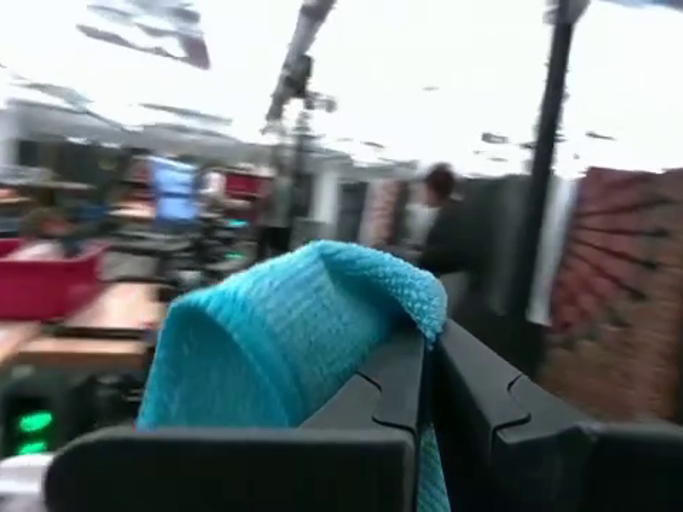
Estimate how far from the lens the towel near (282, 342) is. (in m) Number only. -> 0.089
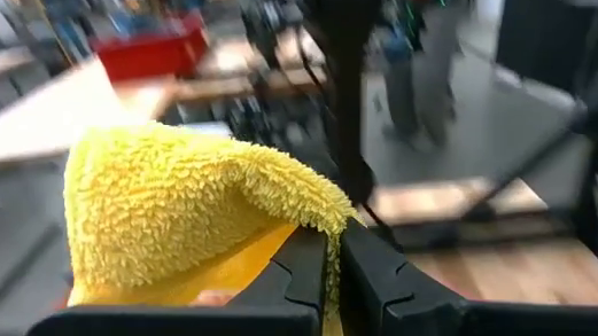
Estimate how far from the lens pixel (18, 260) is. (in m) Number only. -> 2.096
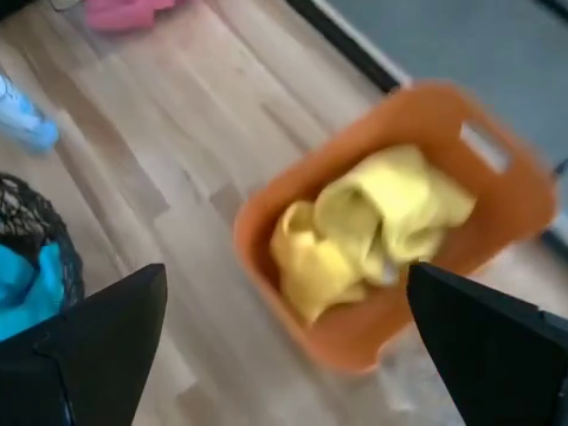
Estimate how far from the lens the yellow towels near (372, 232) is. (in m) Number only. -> 0.406
